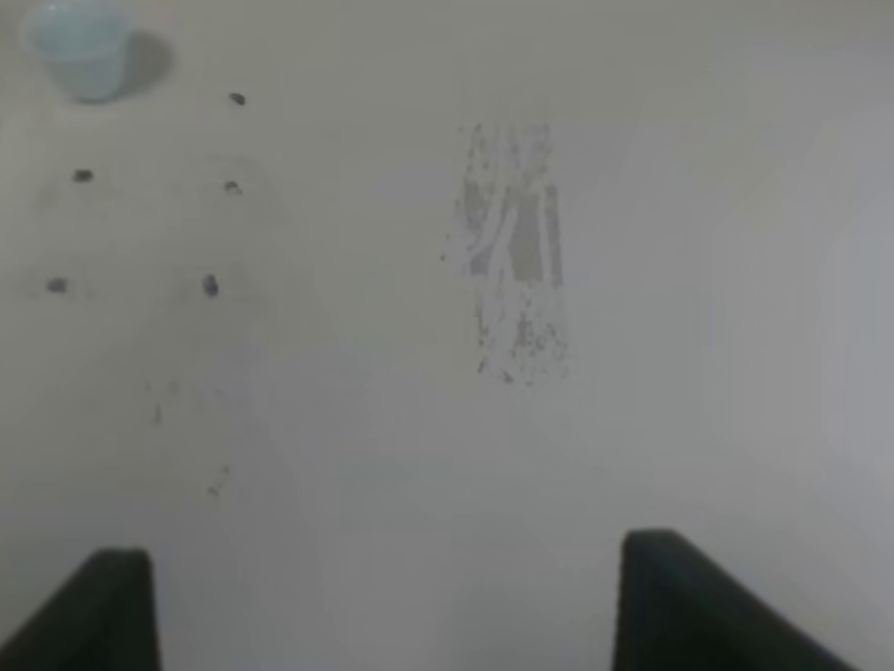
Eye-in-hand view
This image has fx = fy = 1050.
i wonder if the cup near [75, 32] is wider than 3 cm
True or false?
True.

